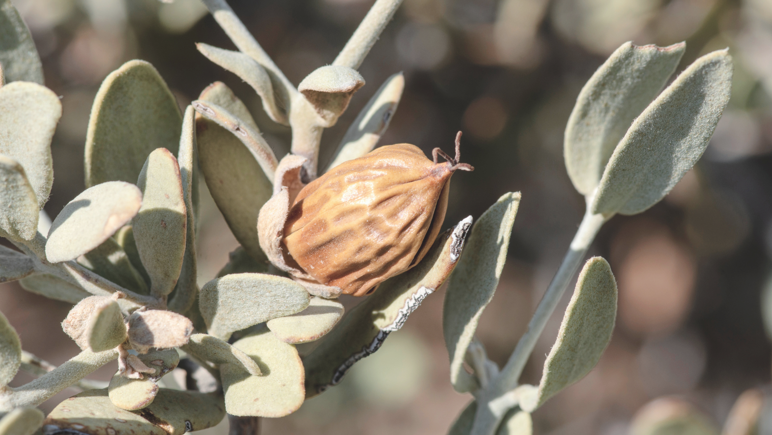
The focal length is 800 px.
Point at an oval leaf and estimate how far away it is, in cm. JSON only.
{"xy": [476, 282], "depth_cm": 8.9}
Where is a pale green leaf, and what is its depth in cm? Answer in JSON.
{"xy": [190, 200], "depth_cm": 8.2}
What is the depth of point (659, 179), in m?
0.09
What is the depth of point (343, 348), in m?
0.09
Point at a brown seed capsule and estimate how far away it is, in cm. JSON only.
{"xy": [370, 217], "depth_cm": 8.1}
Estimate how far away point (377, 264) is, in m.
0.08
